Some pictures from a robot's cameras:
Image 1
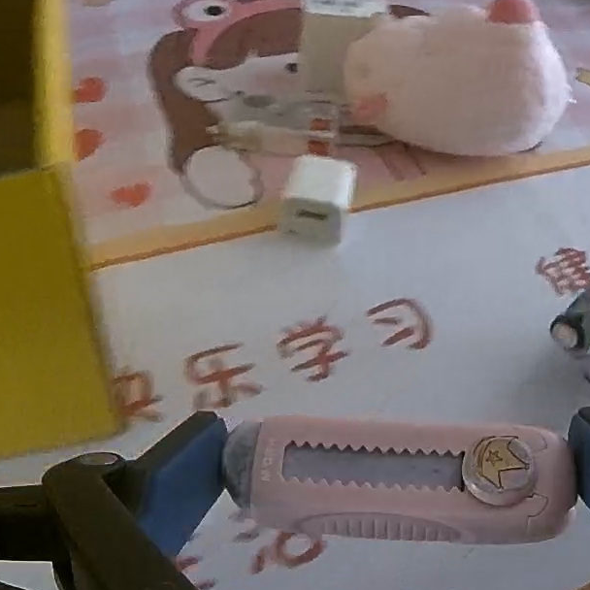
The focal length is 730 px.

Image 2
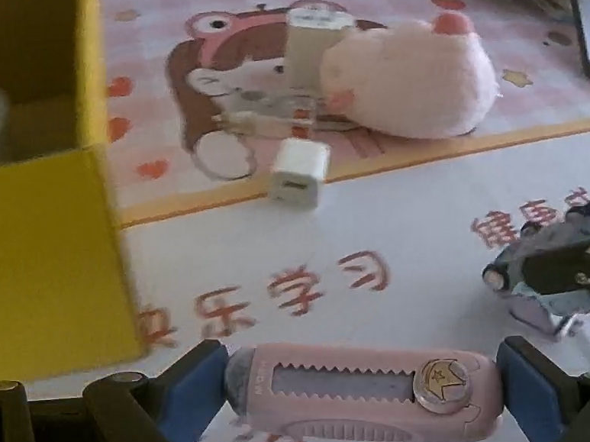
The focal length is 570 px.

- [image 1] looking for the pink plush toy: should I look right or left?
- right
